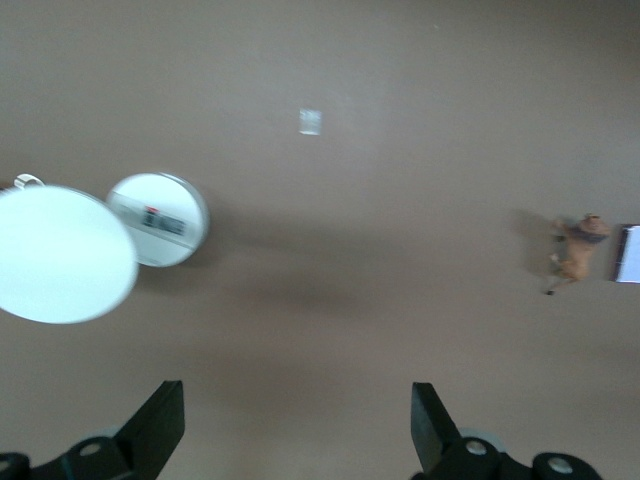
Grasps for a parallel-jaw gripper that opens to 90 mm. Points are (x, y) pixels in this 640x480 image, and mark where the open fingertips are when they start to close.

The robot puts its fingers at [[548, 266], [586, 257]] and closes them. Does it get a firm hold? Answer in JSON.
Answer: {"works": true}

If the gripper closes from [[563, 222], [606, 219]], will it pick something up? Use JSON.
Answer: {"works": true}

